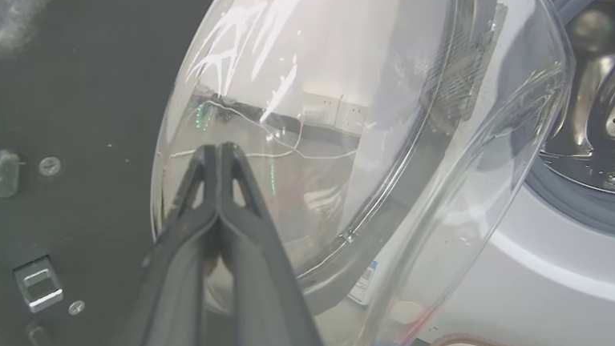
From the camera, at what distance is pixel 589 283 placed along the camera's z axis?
55.8 cm

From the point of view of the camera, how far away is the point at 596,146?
1.673ft

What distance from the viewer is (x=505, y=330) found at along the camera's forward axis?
2.086ft

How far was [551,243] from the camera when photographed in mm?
559

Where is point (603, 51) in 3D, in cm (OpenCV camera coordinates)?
(30.9, -12.9, 44.7)

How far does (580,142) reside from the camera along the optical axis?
510mm

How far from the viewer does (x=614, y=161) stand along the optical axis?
1.679ft

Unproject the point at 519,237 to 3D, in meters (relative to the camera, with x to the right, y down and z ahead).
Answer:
(0.271, 0.082, 0.569)

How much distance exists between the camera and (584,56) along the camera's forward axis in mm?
456

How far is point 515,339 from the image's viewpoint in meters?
0.638

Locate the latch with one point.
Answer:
(38, 283)
